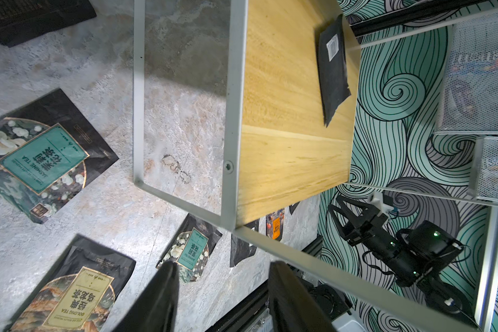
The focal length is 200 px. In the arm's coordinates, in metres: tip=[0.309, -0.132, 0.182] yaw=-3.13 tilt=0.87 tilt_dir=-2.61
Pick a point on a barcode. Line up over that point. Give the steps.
Barcode: at (332, 44)
Going straight down, the gripper lands at: (110, 199)
Gap right in the image ≈ 0.157 m
Gap up in the image ≈ 0.148 m
Image right, in the arm's axes = (cos(yaw), sin(yaw)) = (cos(-3.13), sin(-3.13)) = (-1.000, -0.012)
Image up, in the arm's axes = (-sin(yaw), cos(yaw)) = (0.012, -1.000)
Move = gap right * image right + gap up * image up = 0.157 * (-1.000, -0.012) + 0.148 * (0.012, -1.000) = (-0.155, -0.150) m
New position = tip + move = (0.309, -0.132) + (-0.155, -0.150) = (0.154, -0.282) m
Distance to move = sqrt((-0.155)^2 + (-0.150)^2) = 0.216 m
Already lined up (within 0.02 m)? 0.216 >= 0.02, so no
